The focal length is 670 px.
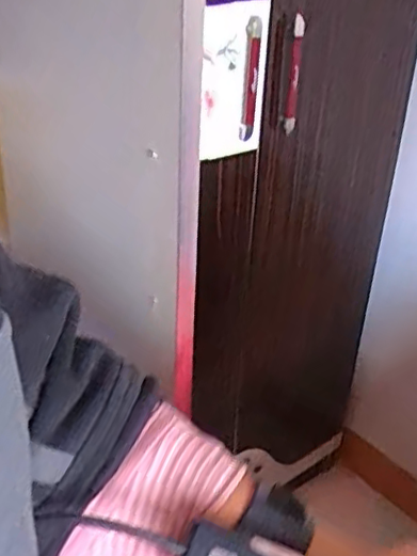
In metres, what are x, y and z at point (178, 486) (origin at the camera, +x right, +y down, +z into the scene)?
(-0.015, 0.103, 0.333)

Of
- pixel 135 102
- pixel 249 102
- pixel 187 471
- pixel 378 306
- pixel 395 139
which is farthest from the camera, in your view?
pixel 378 306

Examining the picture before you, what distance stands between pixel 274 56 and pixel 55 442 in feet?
2.237

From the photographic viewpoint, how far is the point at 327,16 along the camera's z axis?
103.0 cm

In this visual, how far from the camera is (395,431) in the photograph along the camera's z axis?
1.402 m

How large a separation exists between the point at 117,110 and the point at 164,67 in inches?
3.43

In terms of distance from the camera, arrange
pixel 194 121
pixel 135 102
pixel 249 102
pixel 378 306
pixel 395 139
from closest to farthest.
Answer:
pixel 194 121
pixel 135 102
pixel 249 102
pixel 395 139
pixel 378 306

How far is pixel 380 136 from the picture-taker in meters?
1.142

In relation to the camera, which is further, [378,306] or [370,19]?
[378,306]

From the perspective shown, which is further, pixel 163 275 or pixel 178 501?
pixel 163 275

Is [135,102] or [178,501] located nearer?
[178,501]

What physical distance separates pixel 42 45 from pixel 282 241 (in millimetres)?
545

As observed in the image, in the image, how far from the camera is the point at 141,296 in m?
0.581

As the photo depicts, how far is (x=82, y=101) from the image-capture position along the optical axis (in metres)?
0.571

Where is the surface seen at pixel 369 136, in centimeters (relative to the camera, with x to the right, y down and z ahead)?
(27.7, -24.4, 115.4)

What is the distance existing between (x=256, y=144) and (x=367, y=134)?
0.301m

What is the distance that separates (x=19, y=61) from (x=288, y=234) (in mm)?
529

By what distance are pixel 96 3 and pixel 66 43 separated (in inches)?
2.52

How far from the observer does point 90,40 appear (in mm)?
539

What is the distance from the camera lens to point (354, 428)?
1.474m

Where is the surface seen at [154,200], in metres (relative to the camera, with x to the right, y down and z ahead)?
(-0.042, -0.060, 0.521)

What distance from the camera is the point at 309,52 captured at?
3.651 ft

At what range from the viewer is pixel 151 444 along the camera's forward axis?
33.8 centimetres
